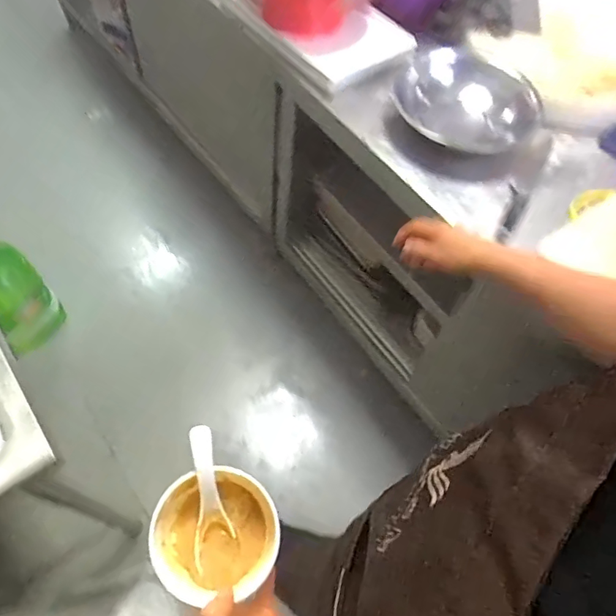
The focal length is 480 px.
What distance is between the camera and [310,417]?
58.16 inches

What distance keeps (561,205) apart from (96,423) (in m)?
1.359

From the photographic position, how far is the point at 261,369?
5.407 ft

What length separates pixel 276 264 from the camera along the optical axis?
159.5cm

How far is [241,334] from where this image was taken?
166.7cm

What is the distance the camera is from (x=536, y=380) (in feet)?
3.719

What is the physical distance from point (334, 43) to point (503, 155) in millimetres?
557

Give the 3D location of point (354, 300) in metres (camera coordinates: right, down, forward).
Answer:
(0.139, -0.020, 1.420)

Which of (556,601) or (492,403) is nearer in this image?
(556,601)

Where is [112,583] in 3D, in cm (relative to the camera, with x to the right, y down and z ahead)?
(-48.3, 68.3, 116.5)

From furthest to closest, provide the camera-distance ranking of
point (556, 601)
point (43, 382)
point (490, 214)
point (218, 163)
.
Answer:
point (218, 163) > point (43, 382) > point (490, 214) > point (556, 601)

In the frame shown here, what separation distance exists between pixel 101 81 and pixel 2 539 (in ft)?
7.283

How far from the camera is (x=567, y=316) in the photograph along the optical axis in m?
0.514

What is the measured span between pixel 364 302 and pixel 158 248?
2.585 ft

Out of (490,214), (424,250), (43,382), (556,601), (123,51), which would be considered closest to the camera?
(556,601)

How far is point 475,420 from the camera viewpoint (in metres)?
1.233

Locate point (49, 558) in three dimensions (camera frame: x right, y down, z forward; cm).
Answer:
(-60.7, 58.7, 110.2)

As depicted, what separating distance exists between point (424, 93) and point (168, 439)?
4.052ft

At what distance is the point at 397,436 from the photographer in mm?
1440

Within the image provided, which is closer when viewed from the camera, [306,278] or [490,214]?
[490,214]

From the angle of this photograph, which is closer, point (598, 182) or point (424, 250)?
point (424, 250)

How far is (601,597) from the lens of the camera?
236 mm

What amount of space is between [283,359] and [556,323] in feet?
3.847
